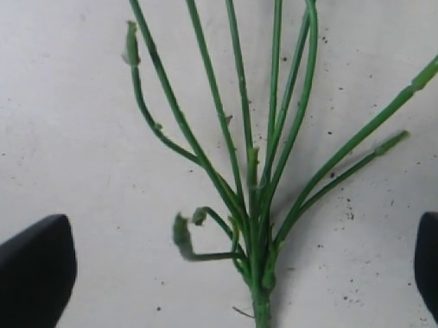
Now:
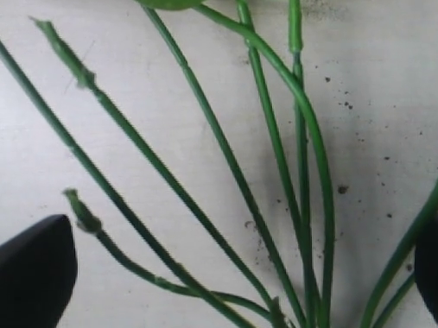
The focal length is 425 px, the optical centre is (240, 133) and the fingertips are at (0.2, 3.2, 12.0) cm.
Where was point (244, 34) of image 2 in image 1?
out of view
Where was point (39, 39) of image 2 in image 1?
out of view
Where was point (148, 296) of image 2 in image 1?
[120, 152]
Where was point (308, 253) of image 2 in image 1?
[276, 137]
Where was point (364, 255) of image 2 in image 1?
[303, 159]
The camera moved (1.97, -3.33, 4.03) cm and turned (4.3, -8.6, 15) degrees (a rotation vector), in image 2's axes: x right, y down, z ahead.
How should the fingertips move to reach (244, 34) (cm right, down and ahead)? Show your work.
Match in image 1: out of view, so can't triangulate
Depth ≈ 12.8 cm
Right of the camera = (x - centre x) × depth / focal length = (244 - 240) × 12.8 / 425 = 0.1 cm
Down from the camera = (y - centre y) × depth / focal length = (34 - 133) × 12.8 / 425 = -3.0 cm
From the fingertips = (right, down, depth) - fingertips = (0.1, -3.0, 12.8) - (0.2, 3.2, 12.0) = (-0.1, -6.2, 0.8) cm
Would closing now pinch that exact spot? no
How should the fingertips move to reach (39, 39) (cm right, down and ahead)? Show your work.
Match in image 1: out of view, so can't triangulate
Depth ≈ 17.5 cm
Right of the camera = (x - centre x) × depth / focal length = (39 - 240) × 17.5 / 425 = -8.3 cm
Down from the camera = (y - centre y) × depth / focal length = (39 - 133) × 17.5 / 425 = -3.9 cm
From the fingertips = (right, down, depth) - fingertips = (-8.3, -3.9, 17.5) - (0.2, 3.2, 12.0) = (-8.5, -7.1, 5.5) cm
Would closing now pinch that exact spot? no
